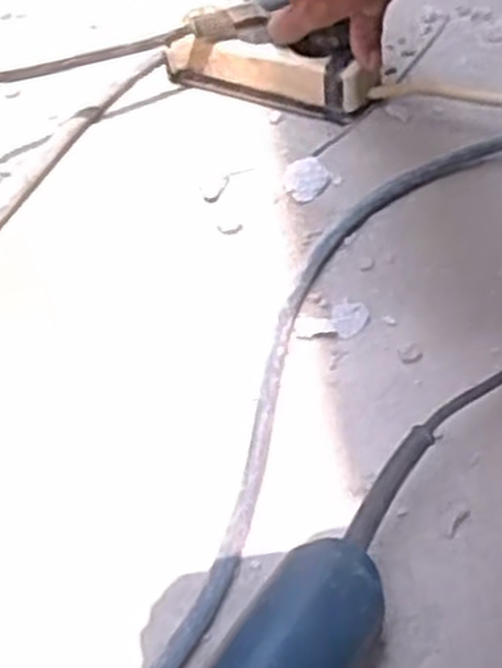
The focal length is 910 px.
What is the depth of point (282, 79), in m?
0.611
